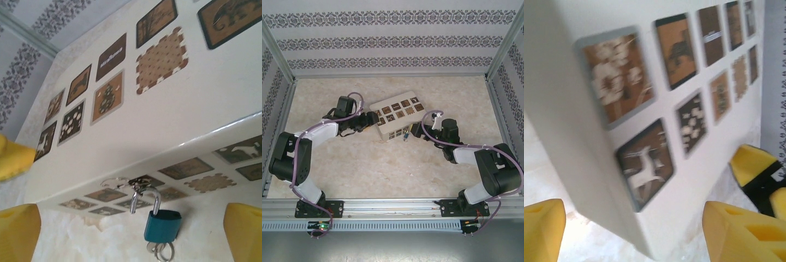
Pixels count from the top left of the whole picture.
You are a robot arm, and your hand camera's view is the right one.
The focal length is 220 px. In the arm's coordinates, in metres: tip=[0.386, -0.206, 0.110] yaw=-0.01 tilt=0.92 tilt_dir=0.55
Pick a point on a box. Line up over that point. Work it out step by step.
Box: at (624, 109)
Where the gripper would land: (537, 177)
Offset right in the picture: about 0.003 m
Offset up in the picture: about 0.045 m
Picture right, in the arm's axes = (cos(yaw), sin(yaw)) = (cos(-0.01), sin(-0.01)) = (1.000, -0.010)
Picture up, in the arm's axes = (-sin(yaw), cos(yaw)) = (0.010, 1.000)
Move = offset right * picture right + offset up * picture up = 0.003 * (1.000, -0.010) + 0.045 * (0.010, 1.000) = (0.003, 0.045) m
New position = tip + move = (0.386, -0.206) + (0.003, 0.045) = (0.389, -0.161) m
Length of the move = sqrt(0.003^2 + 0.045^2) = 0.045 m
Lined up before moving (within 0.02 m)? 0.045 >= 0.02, so no
